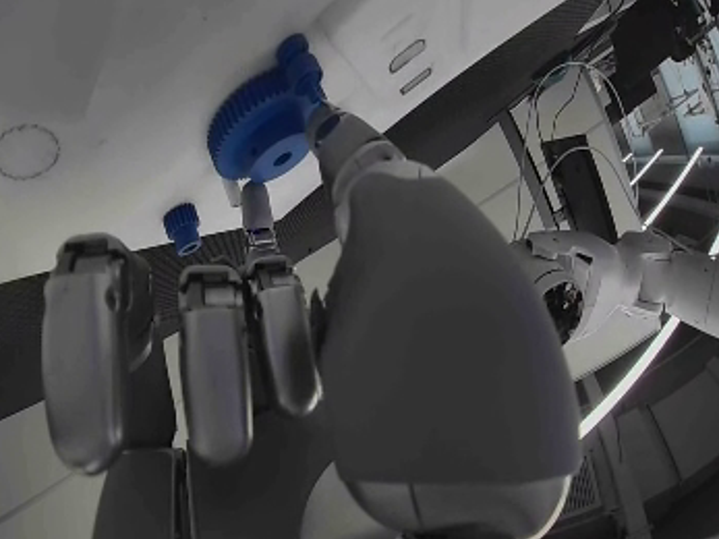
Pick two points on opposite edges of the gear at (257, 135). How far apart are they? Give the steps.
Real size ≈ 6.4 cm
Edges: (219, 174), (322, 71)
Size in the image = sqrt((322 - 219)^2 + (174 - 71)^2) = 146 px
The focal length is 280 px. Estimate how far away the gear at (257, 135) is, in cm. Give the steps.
Distance = focal length * real size / size in the image = 280 * 6.4 / 146 = 12.3 cm
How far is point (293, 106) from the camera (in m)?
0.12
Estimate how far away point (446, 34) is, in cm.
14.5
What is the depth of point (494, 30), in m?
0.17
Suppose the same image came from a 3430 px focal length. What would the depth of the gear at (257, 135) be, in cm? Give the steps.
Distance = focal length * real size / size in the image = 3430 * 6.4 / 146 = 150.4 cm
